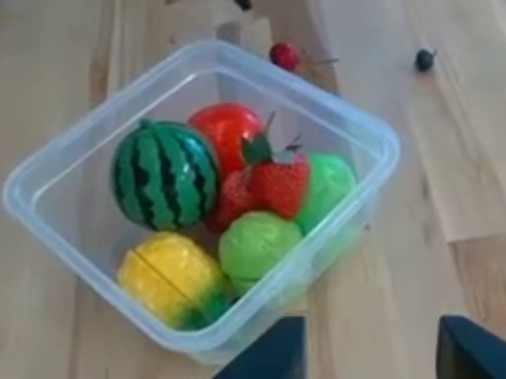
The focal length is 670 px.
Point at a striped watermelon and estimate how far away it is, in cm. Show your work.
Location: (166, 172)
Edge pixels: (164, 121), (164, 230)
Span in the image = 230 - 121 = 109 px
True span ≈ 6.2 cm
Distance from the camera = focal length × true span / span in the image = 670 × 6.2 / 109 = 38.1 cm
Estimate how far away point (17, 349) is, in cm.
38.5
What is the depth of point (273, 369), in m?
0.09
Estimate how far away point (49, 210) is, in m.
0.40
